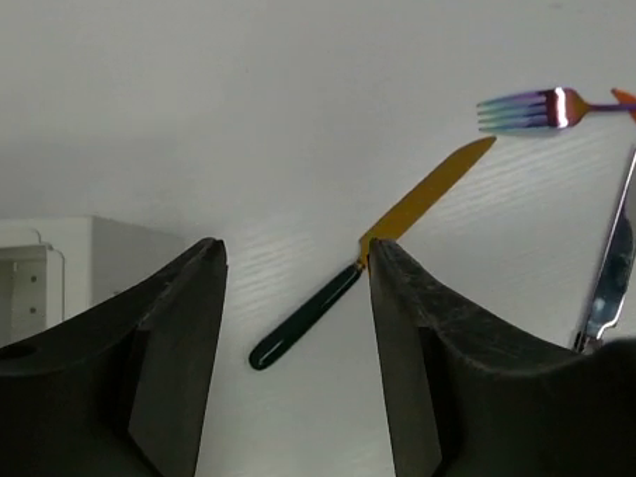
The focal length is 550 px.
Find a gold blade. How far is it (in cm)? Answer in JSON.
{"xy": [459, 162], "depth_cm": 33.2}
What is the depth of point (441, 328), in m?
0.083
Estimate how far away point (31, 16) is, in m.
0.352
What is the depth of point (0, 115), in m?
0.342
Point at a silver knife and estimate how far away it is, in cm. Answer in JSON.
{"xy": [612, 278], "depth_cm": 31.9}
